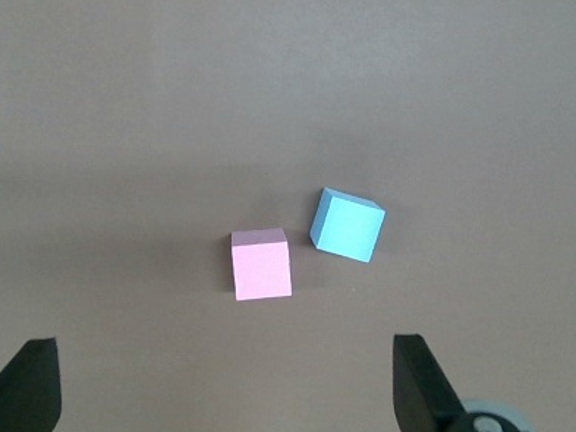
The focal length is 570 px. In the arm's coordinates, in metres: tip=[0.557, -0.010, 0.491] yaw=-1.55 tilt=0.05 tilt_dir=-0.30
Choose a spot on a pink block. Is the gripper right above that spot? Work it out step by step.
Pink block: at (258, 251)
Spot straight below the gripper: (244, 162)
Offset right in the picture: about 0.014 m
Offset up in the picture: about -0.088 m
Picture right, in the arm's axes = (cos(yaw), sin(yaw)) = (cos(-1.55), sin(-1.55)) = (0.021, -1.000)
Picture up, in the arm's axes = (-sin(yaw), cos(yaw)) = (1.000, 0.021)
Move = offset right * picture right + offset up * picture up = 0.014 * (0.021, -1.000) + (-0.088) * (1.000, 0.021) = (-0.088, -0.016) m
Target = tip + move = (0.557, -0.010) + (-0.088, -0.016) = (0.469, -0.026) m
Length of the move = sqrt((-0.088)^2 + (-0.016)^2) = 0.089 m
Lined up (within 0.02 m)? 0.089 >= 0.02, so no
